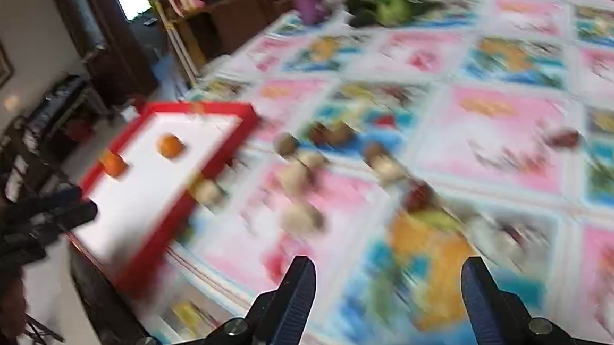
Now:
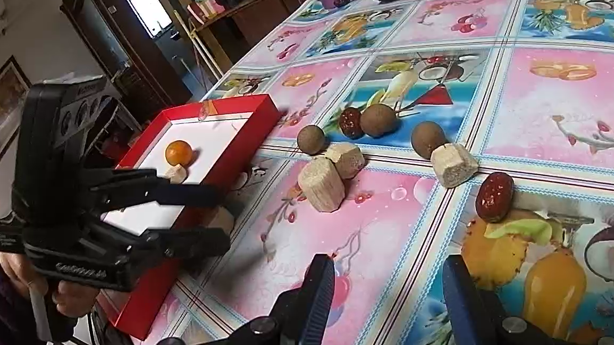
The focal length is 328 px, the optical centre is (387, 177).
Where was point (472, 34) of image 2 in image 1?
[422, 69]
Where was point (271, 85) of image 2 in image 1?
[251, 93]
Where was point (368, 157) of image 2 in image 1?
[330, 163]
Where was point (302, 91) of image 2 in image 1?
[278, 103]
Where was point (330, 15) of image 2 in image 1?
[307, 32]
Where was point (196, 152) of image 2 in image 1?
[185, 146]
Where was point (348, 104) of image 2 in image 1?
[316, 119]
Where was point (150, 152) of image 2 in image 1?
[137, 142]
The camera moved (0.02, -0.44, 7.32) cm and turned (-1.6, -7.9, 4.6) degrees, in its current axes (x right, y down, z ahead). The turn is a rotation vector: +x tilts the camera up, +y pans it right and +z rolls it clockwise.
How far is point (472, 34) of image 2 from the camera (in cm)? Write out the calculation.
Same point in image 1: (422, 69)
Lens distortion: too large to triangulate
Estimated depth: about 29.1 cm
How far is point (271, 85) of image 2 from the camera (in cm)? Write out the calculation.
Same point in image 1: (251, 93)
Lens distortion: too large to triangulate
Estimated depth: about 38.6 cm
